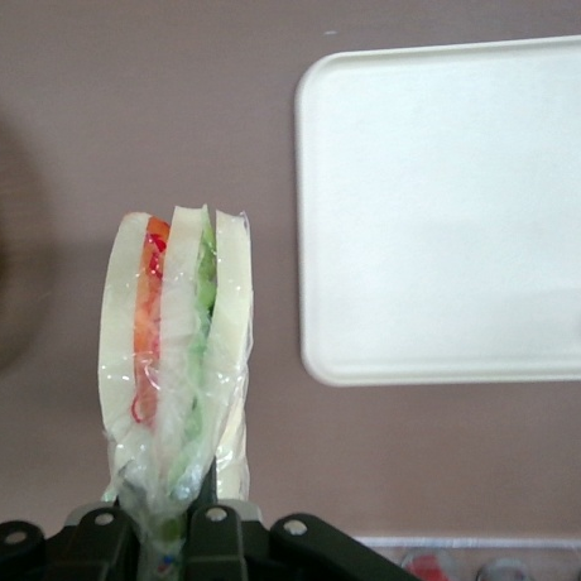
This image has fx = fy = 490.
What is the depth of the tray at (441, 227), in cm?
39.4
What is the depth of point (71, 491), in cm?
49.8
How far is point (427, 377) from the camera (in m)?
0.433
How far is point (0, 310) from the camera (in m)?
0.447
